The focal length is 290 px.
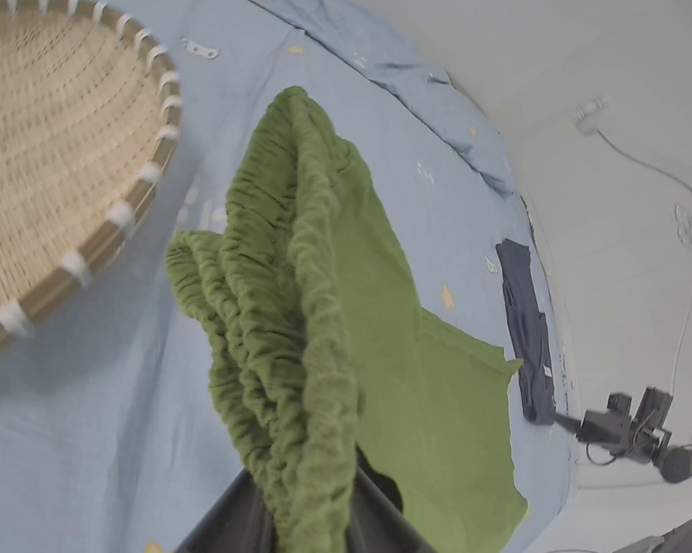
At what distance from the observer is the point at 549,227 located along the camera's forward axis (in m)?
1.01

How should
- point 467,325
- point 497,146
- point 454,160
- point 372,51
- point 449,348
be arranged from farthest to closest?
point 497,146
point 454,160
point 372,51
point 467,325
point 449,348

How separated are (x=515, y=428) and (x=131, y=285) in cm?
58.0

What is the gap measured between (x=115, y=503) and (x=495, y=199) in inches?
38.25

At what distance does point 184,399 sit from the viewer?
144 mm

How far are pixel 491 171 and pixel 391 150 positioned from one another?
494mm

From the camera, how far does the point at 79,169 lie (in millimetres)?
139

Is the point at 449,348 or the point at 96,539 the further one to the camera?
the point at 449,348

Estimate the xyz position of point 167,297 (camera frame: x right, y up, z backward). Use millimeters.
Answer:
(-111, -12, -157)

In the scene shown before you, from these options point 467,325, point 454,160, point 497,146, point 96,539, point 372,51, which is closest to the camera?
point 96,539

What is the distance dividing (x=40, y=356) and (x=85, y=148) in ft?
0.48

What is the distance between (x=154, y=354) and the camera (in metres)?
0.14

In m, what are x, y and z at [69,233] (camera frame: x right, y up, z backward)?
(-0.164, 0.032, -0.124)

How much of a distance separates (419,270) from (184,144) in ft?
0.97

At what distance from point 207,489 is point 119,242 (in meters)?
0.15

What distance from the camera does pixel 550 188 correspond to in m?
1.05

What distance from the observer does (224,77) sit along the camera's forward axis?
27.0 centimetres

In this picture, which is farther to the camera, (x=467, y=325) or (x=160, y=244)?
(x=467, y=325)

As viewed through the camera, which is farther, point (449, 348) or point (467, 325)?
point (467, 325)

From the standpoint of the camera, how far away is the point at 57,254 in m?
0.12

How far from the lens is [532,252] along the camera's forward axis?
0.90m

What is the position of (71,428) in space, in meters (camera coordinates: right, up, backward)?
(-0.144, -0.079, -0.095)

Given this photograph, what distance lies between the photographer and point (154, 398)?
13.2 centimetres
